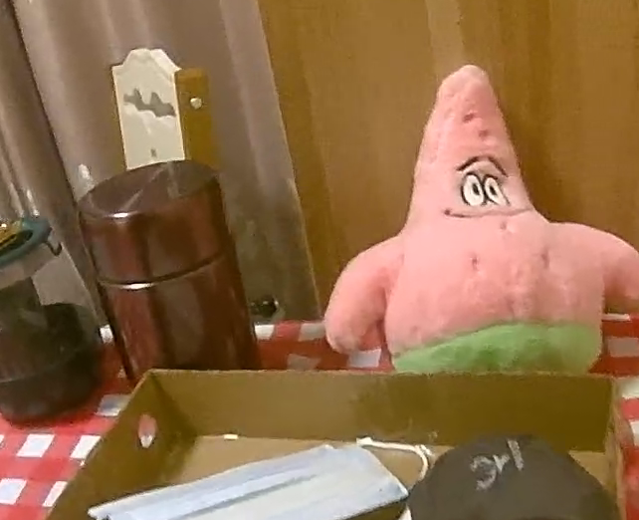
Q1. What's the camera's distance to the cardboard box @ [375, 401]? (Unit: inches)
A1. About 19.7 in from the camera.

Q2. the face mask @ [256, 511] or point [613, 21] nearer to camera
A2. Should be the face mask @ [256, 511].

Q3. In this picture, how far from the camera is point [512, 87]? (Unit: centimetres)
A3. Approximately 55.4 cm.

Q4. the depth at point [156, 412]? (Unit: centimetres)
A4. 53.8 cm.

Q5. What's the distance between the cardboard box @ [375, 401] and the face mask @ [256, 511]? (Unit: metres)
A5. Roughly 0.135 m in a straight line.

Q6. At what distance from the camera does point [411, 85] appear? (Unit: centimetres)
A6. Roughly 57.2 cm from the viewpoint.

